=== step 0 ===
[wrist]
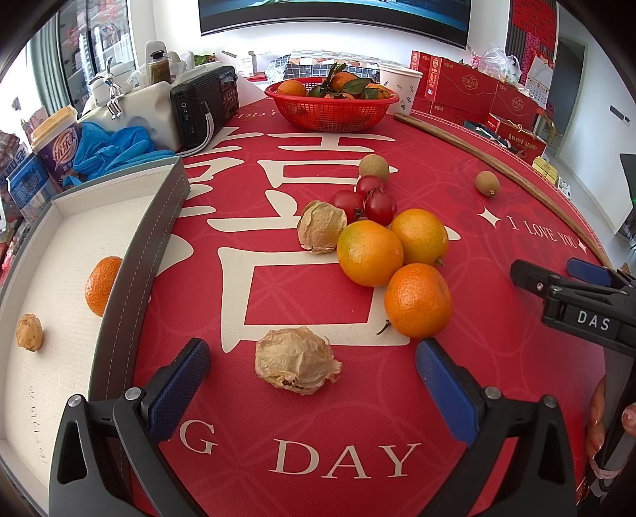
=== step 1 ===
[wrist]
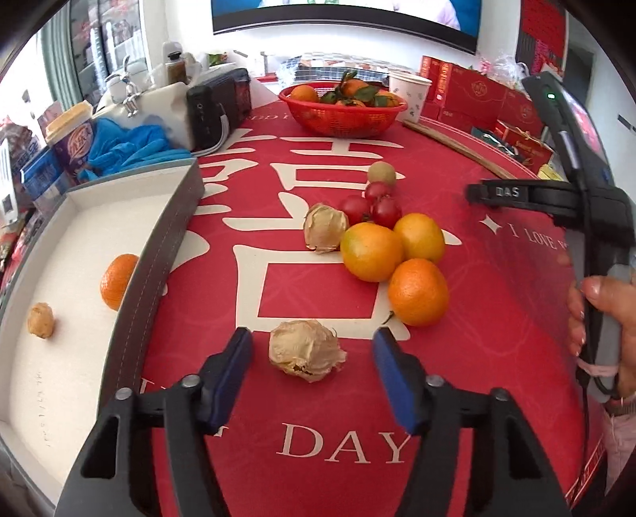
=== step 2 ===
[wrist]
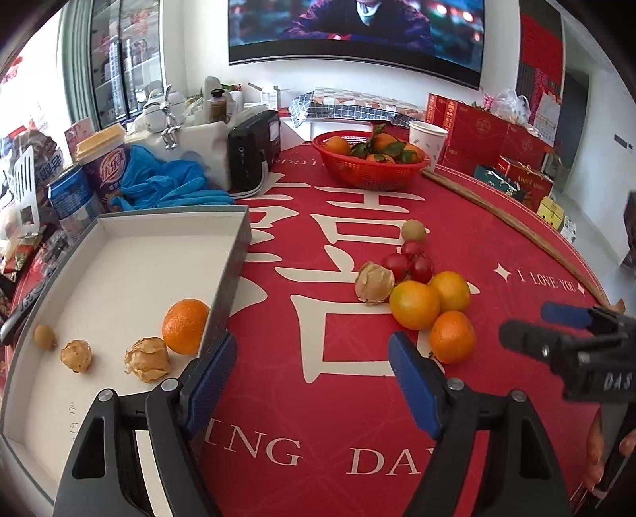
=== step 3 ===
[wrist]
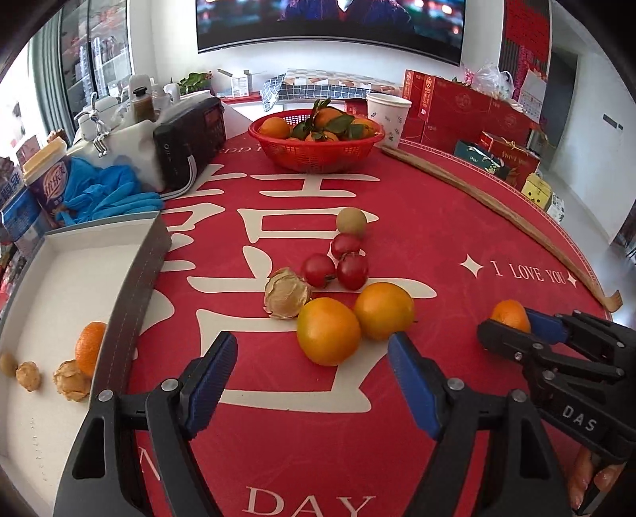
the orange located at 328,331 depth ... 119 millimeters
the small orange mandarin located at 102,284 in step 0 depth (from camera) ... 95 millimeters
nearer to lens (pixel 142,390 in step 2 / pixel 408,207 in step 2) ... Pixel 142,390 in step 2
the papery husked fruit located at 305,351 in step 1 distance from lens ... 98 millimeters
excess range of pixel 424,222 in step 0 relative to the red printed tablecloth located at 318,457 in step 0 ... 39 millimeters
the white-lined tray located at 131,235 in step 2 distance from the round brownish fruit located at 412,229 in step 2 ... 308 millimeters
